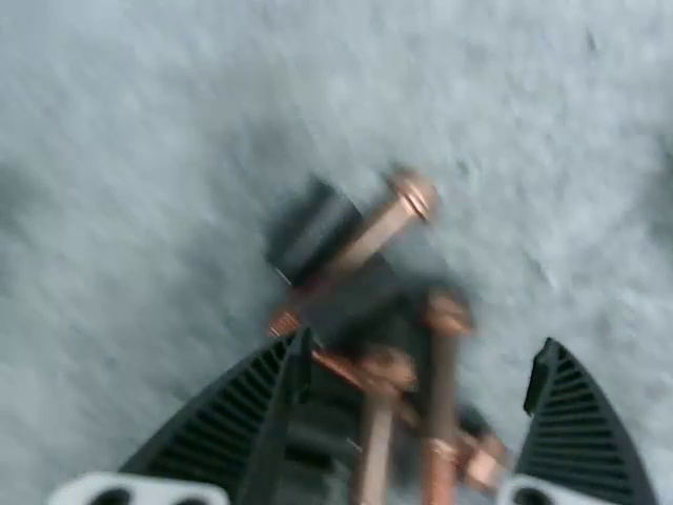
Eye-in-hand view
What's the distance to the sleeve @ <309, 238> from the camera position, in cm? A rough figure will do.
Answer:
16 cm
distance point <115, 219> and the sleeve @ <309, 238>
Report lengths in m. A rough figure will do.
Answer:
0.08 m
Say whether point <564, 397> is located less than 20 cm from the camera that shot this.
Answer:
yes
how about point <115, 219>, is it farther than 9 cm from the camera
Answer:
yes
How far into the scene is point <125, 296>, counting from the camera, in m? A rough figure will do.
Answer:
0.18 m
